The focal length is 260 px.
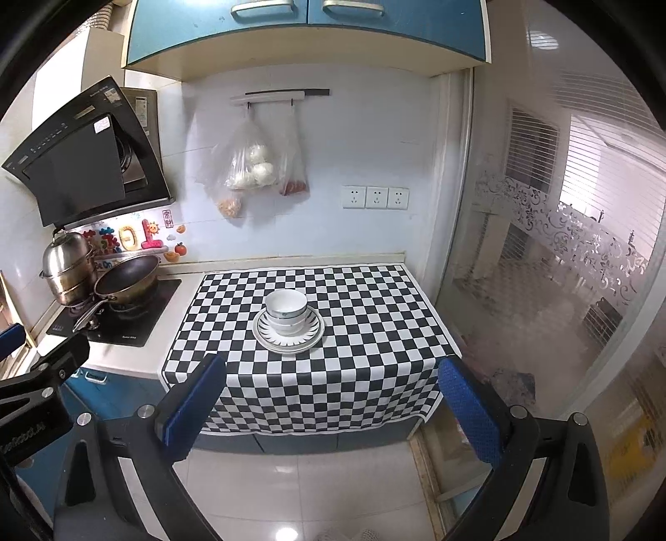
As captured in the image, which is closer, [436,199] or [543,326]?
[543,326]

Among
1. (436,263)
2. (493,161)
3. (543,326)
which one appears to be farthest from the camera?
(436,263)

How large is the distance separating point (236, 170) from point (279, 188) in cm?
18.7

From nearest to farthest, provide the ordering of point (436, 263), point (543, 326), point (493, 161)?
1. point (543, 326)
2. point (493, 161)
3. point (436, 263)

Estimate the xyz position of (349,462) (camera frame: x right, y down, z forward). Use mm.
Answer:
(81, 973, 1151)

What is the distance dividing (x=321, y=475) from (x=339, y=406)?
68.9 cm

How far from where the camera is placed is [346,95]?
2.585ft

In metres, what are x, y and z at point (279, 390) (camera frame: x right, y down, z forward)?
(-0.158, 0.312, 0.697)

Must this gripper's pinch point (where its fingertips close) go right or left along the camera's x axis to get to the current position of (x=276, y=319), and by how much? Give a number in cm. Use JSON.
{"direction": "left", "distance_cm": 16.9}

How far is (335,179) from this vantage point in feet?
3.22

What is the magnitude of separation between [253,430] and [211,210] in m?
0.92

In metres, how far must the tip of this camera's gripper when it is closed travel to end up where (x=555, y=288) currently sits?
0.66

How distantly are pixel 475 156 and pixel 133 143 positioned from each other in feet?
4.11

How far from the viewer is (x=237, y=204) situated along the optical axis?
3.162ft

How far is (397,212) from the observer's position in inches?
43.02

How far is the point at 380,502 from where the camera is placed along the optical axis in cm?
94.4

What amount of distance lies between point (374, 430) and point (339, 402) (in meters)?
0.43

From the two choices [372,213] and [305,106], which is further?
[372,213]

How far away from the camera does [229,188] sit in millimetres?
836

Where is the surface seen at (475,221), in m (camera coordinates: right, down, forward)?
(0.522, -0.231, 0.831)

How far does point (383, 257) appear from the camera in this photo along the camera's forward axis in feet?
3.99

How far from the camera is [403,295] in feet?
3.35

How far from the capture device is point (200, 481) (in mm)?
949

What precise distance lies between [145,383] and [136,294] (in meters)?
0.34

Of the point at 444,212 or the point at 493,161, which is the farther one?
the point at 444,212

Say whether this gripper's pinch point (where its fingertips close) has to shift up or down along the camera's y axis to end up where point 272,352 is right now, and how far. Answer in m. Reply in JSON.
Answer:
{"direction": "down", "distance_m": 0.172}

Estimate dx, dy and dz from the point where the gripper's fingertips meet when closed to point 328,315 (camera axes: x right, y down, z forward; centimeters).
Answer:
(-2.2, 7.5, 77.9)
